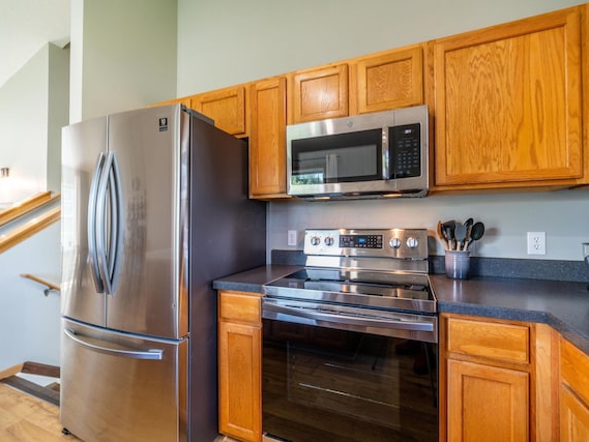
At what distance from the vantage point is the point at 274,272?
70.4 inches

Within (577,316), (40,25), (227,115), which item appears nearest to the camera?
(577,316)

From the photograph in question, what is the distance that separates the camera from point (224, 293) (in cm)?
156

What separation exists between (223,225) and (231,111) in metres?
0.82

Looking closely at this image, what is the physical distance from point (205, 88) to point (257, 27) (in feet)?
2.22

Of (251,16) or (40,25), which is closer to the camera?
(251,16)

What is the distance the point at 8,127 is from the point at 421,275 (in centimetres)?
556

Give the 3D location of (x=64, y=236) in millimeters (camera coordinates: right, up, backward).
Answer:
(-1325, -89, -1658)

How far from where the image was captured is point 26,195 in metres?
3.79

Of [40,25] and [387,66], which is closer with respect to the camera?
[387,66]

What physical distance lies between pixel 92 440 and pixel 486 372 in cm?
198

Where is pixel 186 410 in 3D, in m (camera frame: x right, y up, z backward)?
(-0.52, -0.93, -1.38)

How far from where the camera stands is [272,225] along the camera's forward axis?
2.17 m

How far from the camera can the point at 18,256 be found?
7.87 ft

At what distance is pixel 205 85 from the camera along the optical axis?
253cm

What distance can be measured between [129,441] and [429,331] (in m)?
1.58

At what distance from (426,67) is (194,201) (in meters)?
1.39

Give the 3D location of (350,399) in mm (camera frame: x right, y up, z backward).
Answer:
(254, -801, -1245)

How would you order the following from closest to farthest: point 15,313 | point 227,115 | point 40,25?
1. point 227,115
2. point 15,313
3. point 40,25

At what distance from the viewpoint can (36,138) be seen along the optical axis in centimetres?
368

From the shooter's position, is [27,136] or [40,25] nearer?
[40,25]

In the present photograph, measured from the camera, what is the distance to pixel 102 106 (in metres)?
2.09

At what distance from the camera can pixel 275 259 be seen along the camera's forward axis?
2.13 metres
